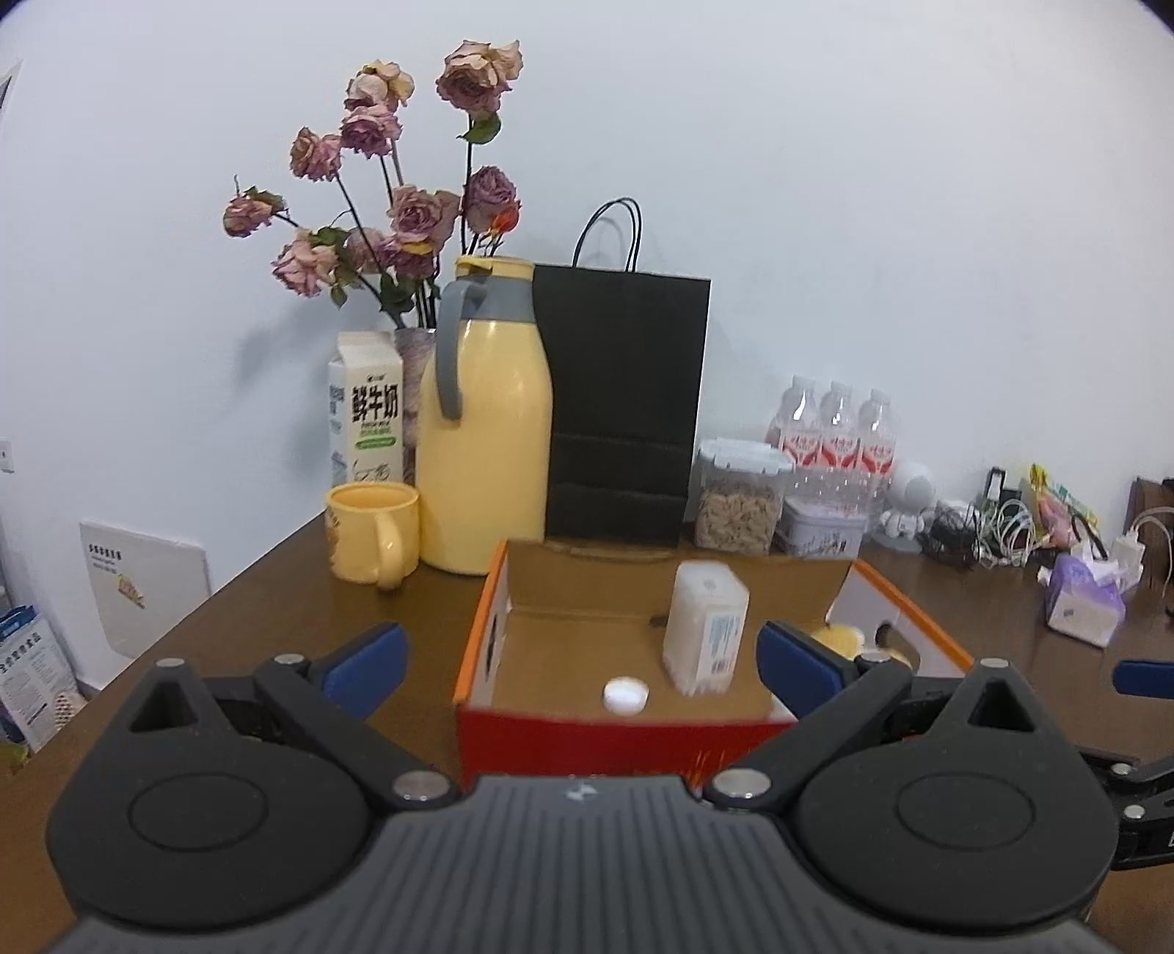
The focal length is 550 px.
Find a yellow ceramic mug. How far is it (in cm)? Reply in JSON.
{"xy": [370, 532], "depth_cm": 48.1}
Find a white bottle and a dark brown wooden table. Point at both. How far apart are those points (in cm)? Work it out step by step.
White bottle: pixel (705, 627), depth ≈ 36.0 cm
Dark brown wooden table: pixel (241, 624), depth ≈ 39.7 cm
Gap in the image plane ≈ 37.8 cm
Depth gap = 39.7 - 36.0 = 3.7 cm
Straight-line distance = sqrt(gap in the image plane^2 + depth gap^2) = sqrt(37.8^2 + 3.7^2) = 38.0 cm
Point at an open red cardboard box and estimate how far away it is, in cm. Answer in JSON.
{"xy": [609, 723], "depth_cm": 24.4}
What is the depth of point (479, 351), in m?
0.504
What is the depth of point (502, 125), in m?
0.658
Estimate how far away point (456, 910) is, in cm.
3.9
